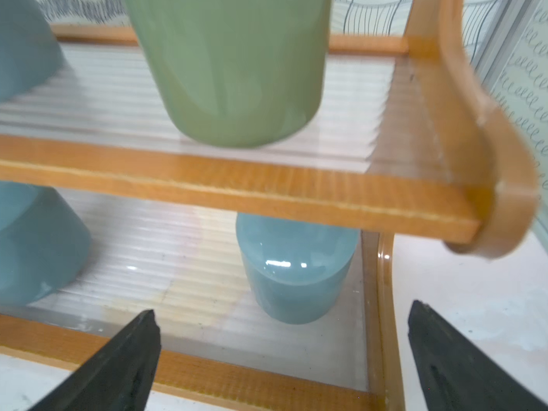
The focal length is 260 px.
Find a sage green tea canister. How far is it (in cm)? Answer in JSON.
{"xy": [229, 9], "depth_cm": 7.1}
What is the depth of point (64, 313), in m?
0.211
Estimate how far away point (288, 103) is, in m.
0.097
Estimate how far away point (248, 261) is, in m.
0.152
